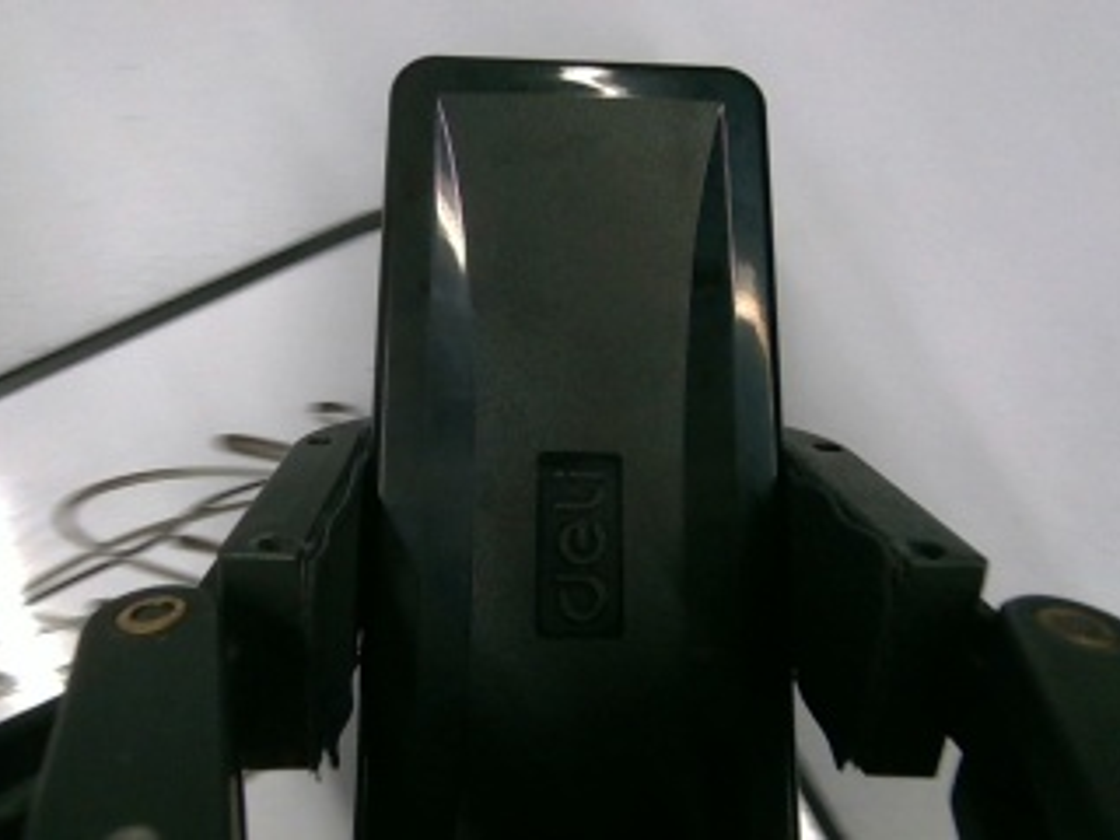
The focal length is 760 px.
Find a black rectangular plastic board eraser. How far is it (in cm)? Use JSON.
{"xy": [575, 656], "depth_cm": 7.7}
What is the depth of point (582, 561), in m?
0.078
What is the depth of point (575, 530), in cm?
7.8
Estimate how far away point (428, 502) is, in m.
0.078
